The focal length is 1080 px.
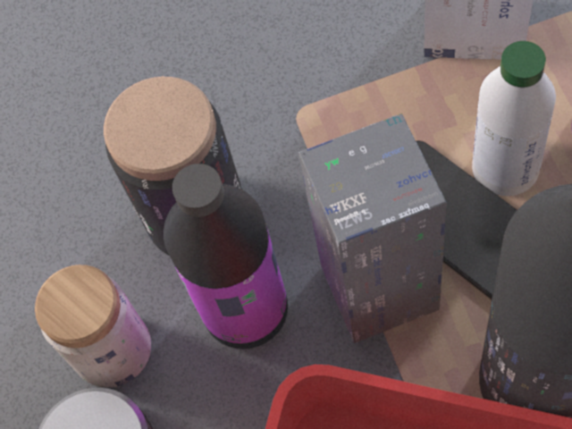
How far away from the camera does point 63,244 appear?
88.8 centimetres

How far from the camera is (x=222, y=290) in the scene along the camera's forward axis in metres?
0.720

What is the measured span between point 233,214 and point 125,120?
12.4 cm

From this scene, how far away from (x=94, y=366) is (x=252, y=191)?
0.204m

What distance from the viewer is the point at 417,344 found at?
32.20 inches

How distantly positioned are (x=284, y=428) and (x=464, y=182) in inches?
9.96

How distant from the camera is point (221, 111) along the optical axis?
92.7 centimetres

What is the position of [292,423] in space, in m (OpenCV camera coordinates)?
(0.005, 0.151, 0.778)

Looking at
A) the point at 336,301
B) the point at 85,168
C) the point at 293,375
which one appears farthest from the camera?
the point at 85,168

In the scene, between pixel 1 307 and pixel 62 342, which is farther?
pixel 1 307

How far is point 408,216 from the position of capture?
658mm

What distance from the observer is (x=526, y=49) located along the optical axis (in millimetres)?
738

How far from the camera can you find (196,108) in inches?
29.54

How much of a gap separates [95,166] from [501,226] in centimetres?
34.3

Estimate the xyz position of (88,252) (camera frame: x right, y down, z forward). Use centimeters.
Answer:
(-16.2, 3.1, 88.2)

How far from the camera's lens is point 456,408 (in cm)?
72.3

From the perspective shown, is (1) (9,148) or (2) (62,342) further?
(1) (9,148)
